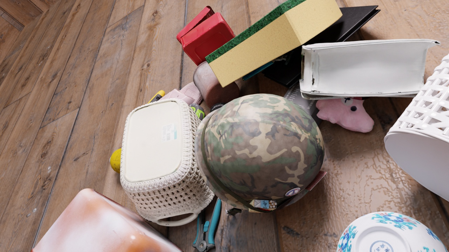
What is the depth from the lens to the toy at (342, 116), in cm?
58.4
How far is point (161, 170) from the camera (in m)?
0.60
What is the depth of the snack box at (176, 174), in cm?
76.0
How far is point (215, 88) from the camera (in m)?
0.75
